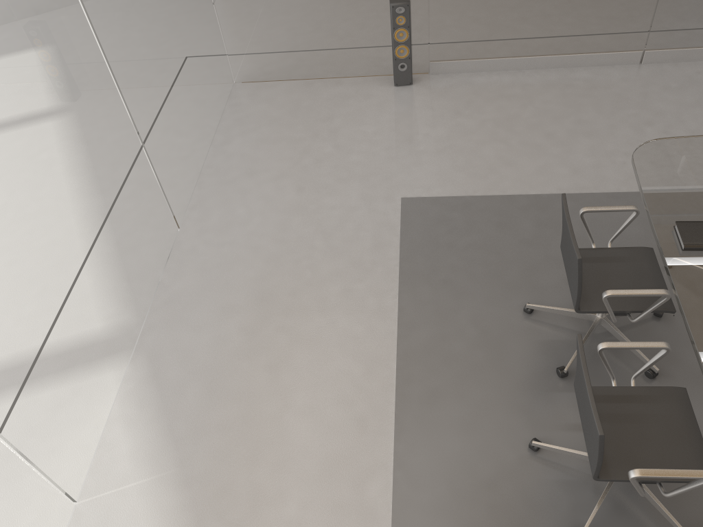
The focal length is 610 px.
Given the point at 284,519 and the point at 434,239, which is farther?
the point at 434,239

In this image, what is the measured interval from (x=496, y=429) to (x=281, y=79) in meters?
3.65

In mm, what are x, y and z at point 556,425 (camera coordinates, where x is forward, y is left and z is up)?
(2946, -992, -782)

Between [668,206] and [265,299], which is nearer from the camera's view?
[668,206]

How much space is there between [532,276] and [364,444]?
1.42 m

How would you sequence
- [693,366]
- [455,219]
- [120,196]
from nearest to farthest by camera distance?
[693,366] < [120,196] < [455,219]

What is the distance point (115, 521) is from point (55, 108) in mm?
1936

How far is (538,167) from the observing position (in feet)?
13.9

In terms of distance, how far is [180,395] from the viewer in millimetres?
3277

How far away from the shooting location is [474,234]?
386 cm

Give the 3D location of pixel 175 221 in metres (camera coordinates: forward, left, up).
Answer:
(4.11, 1.19, 0.28)

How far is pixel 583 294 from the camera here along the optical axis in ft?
9.61

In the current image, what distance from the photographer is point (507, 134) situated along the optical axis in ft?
14.8

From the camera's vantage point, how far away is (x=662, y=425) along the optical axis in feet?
8.05

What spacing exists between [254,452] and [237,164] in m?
2.35

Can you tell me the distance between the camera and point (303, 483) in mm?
2881

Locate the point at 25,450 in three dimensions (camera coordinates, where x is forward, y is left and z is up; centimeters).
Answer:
(256, 137, -79)

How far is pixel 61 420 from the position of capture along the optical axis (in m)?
2.81

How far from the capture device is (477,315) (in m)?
3.43

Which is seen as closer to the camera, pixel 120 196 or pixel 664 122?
pixel 120 196

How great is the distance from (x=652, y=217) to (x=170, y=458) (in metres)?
2.59

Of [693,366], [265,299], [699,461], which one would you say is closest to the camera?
[699,461]

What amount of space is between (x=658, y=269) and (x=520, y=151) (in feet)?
5.36
